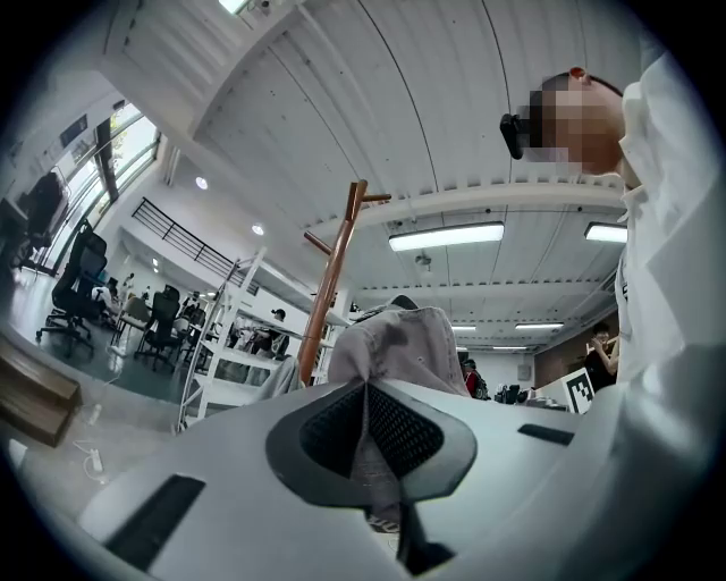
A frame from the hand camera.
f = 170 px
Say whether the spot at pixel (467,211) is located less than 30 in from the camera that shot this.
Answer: Nope
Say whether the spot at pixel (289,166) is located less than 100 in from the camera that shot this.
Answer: Yep
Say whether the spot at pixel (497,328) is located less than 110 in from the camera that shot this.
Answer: Nope
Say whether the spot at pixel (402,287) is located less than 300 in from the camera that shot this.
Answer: Yep
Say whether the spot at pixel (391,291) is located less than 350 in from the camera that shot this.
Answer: Yep
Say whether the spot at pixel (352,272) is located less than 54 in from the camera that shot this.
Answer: Nope
